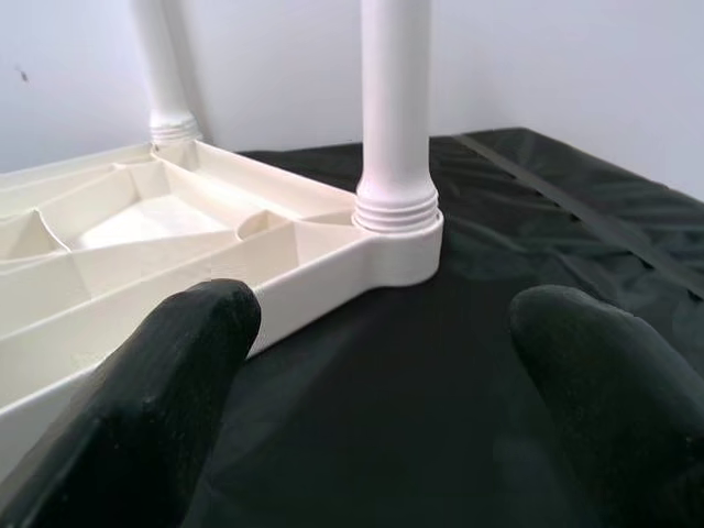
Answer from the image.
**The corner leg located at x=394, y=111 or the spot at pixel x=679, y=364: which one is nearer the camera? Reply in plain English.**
The spot at pixel x=679, y=364, by the look of it.

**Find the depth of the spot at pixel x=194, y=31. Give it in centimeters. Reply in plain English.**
Estimated at 46.1 cm.

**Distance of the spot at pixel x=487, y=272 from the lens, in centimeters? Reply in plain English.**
26.5 cm from the camera.

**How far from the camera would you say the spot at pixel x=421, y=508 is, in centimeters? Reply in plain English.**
14.0 cm from the camera.

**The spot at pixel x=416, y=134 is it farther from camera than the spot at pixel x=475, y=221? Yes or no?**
no

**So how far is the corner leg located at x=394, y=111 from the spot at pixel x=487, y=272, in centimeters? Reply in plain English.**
Approximately 10.8 cm.

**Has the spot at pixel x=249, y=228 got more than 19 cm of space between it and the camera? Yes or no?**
yes

